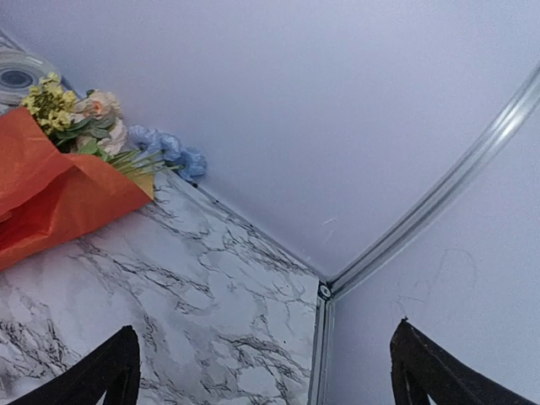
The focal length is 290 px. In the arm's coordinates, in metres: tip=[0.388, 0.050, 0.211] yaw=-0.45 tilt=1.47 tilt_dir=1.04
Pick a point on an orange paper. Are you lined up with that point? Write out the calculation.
Orange paper: at (59, 197)
Going straight down, the gripper lands: below the image
Error right in the image ≈ -0.130 m
Error up in the image ≈ 0.125 m
Image right, in the arm's axes = (cos(yaw), sin(yaw)) = (cos(-0.45), sin(-0.45)) = (0.900, -0.435)
Image up, in the arm's axes = (-sin(yaw), cos(yaw)) = (0.435, 0.900)
Move = error right × image right + error up × image up = -0.130 × (0.900, -0.435) + 0.125 × (0.435, 0.900) = (-0.063, 0.169) m
New position = tip + move = (0.388, 0.050) + (-0.063, 0.169) = (0.325, 0.219) m
Distance to move = √((-0.063)² + 0.169²) = 0.180 m
Lined up (within 0.02 m)? 0.180 ≥ 0.02, so no
